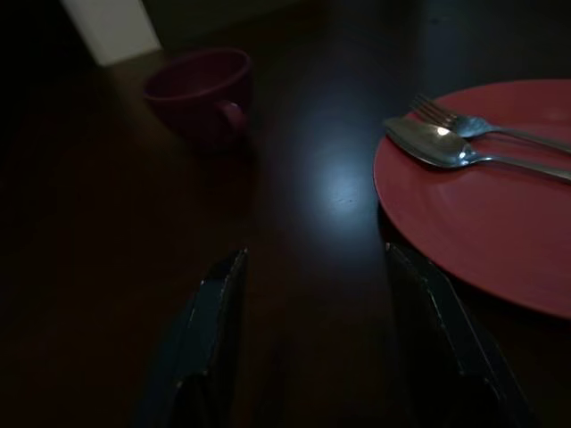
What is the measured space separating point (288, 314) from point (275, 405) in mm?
45

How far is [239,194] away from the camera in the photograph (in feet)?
0.898

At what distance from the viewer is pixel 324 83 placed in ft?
1.295

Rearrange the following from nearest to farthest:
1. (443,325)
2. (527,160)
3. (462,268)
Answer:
(443,325), (462,268), (527,160)

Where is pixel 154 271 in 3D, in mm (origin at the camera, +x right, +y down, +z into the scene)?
(-85, 38, 231)

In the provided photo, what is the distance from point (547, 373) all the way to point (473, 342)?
11.0 cm

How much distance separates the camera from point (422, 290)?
0.082 meters

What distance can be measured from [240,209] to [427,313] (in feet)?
0.638

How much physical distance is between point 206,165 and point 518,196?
0.760ft

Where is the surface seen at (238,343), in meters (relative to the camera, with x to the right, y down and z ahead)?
(-0.013, 0.033, 0.092)

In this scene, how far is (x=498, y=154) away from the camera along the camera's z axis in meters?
0.243

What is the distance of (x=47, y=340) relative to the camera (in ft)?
0.680

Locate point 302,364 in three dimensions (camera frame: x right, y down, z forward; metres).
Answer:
(0.007, 0.070, 0.168)

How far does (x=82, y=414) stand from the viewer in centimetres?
17.1

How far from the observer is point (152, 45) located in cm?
68.3

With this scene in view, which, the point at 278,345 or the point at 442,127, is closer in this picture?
the point at 278,345

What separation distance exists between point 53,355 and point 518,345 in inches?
9.18

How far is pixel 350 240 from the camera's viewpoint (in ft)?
0.716

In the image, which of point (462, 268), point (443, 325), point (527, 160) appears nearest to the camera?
point (443, 325)

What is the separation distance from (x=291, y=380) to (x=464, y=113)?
0.229 meters

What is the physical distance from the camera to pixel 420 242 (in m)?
0.184

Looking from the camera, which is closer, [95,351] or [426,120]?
[95,351]
